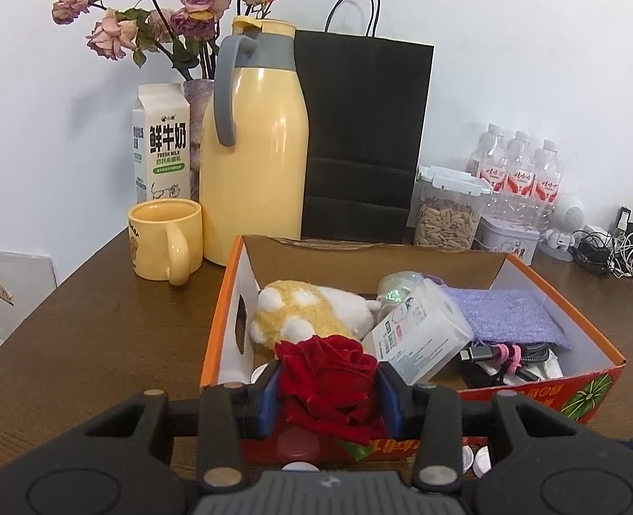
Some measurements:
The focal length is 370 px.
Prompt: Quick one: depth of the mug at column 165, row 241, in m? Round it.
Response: 0.39

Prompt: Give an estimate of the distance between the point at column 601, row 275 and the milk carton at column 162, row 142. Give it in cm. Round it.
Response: 82

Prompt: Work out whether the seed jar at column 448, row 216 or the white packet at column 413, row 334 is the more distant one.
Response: seed jar

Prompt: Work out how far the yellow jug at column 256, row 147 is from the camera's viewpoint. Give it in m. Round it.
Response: 0.40

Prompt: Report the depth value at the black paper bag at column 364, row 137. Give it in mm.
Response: 530

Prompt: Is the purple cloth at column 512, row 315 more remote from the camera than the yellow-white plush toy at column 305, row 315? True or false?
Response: True

